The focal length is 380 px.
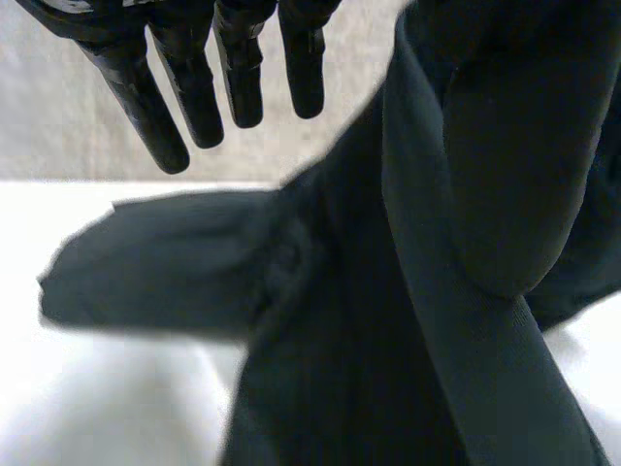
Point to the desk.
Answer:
[98, 389]

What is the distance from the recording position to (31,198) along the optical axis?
49.7 centimetres

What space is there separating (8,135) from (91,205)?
186 millimetres

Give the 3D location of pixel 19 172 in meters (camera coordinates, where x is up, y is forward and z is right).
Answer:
(0.097, 0.571, -0.441)

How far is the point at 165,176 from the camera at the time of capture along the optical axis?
2.259 ft

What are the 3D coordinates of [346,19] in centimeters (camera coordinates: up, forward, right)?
(44.7, 78.1, 7.3)

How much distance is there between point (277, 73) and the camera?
0.742m

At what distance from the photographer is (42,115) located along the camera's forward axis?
0.562m

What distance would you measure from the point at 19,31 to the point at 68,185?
21.4cm

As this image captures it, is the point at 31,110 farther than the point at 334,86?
No

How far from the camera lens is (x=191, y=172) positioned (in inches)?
28.11

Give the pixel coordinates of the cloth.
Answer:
(340, 340)

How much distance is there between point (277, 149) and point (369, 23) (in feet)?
1.106

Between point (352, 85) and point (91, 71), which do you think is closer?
point (91, 71)

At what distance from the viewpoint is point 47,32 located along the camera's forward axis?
534 millimetres

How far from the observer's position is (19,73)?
0.533 m

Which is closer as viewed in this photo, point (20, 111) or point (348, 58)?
point (20, 111)

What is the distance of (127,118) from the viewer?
2.050 ft

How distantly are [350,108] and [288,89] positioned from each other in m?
0.169
